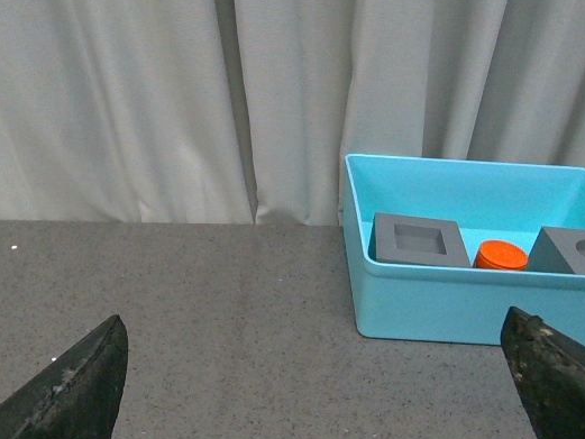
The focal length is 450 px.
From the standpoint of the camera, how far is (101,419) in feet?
0.27

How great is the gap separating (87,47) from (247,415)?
1.425 feet

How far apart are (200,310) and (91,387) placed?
41.3cm

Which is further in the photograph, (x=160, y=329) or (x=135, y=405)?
(x=160, y=329)

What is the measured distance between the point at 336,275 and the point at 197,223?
215mm

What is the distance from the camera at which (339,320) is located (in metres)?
0.48

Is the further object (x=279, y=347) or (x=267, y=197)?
(x=267, y=197)

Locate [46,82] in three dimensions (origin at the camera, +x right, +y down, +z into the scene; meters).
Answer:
(-0.289, -0.161, 0.516)

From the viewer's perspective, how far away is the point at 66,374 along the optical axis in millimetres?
73

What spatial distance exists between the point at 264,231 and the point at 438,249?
0.796 feet

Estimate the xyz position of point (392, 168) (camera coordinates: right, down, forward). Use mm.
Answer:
(132, -67, 609)

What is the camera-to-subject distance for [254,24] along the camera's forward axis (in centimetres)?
48.4

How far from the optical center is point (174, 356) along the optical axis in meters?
0.42

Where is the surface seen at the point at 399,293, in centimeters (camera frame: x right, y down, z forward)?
(9.8, 6.8, 41.6)

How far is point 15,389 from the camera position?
14.80 inches

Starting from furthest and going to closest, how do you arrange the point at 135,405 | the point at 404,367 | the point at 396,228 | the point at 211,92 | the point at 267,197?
the point at 267,197
the point at 211,92
the point at 396,228
the point at 404,367
the point at 135,405

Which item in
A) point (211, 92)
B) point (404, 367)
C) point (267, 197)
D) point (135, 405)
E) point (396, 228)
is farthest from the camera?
point (267, 197)

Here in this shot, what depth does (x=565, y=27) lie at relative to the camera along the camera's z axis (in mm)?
540

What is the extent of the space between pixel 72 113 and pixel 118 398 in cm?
53.8

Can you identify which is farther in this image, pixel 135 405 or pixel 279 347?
pixel 279 347

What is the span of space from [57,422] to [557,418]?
0.09 metres

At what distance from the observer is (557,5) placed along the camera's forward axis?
20.88 inches

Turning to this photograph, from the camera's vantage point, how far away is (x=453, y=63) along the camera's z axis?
1.826ft
